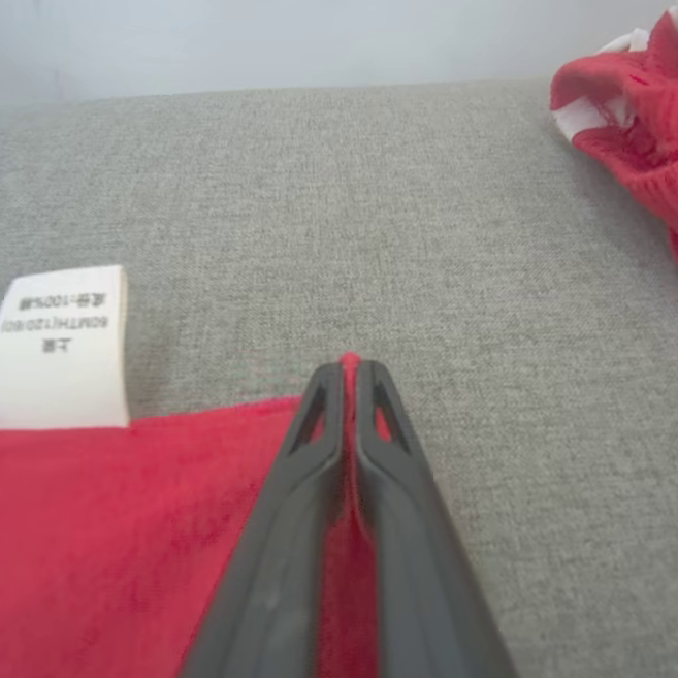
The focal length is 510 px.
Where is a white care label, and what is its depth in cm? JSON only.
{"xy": [58, 336], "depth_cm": 9.7}
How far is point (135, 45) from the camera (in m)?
0.339
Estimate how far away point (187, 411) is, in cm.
11.4
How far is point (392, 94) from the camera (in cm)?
21.6
